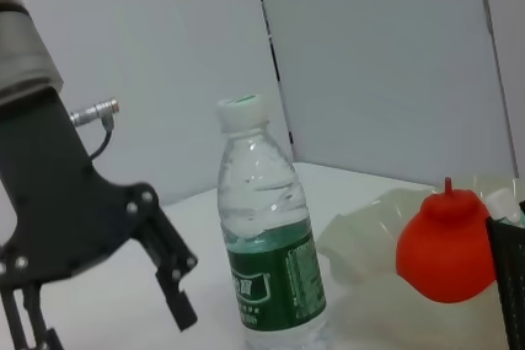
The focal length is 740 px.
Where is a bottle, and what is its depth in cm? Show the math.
Position in the image: (268, 230)
Edge pixels: (224, 238), (310, 221)
Size in pixels = √((310 − 224)² + (238 − 221)²) = 88 px
Physical size ≈ 5.9 cm
Distance from the camera = focal length × physical size ÷ size in pixels = 740 × 5.9 ÷ 88 = 49.6 cm
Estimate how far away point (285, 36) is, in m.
1.005
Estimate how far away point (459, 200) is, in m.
0.547
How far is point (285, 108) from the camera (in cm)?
105.6
